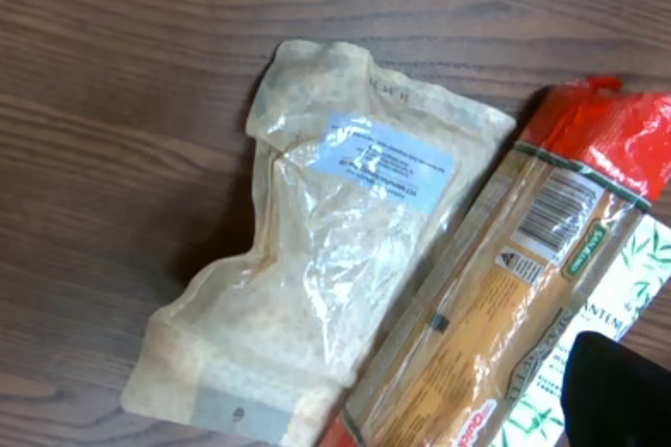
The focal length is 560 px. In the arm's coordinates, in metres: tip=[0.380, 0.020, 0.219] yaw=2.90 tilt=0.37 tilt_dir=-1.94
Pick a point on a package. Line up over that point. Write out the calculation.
Package: at (375, 143)
Spot straight below the gripper: (240, 190)
Error right in the image ≈ 0.068 m
Error up in the image ≈ 0.030 m
Image right, in the arm's axes = (cos(yaw), sin(yaw)) = (cos(2.90), sin(2.90)) = (-0.971, 0.239)
Image up, in the arm's axes = (-sin(yaw), cos(yaw)) = (-0.239, -0.971)
Move = error right × image right + error up × image up = 0.068 × (-0.971, 0.239) + 0.030 × (-0.239, -0.971) = (-0.073, -0.013) m
Goal = tip + move = (0.380, 0.020) + (-0.073, -0.013) = (0.307, 0.007) m
Length of the move = √((-0.073)² + (-0.013)²) = 0.074 m
Lined up already (within 0.02 m)? 0.074 ≥ 0.02, so no
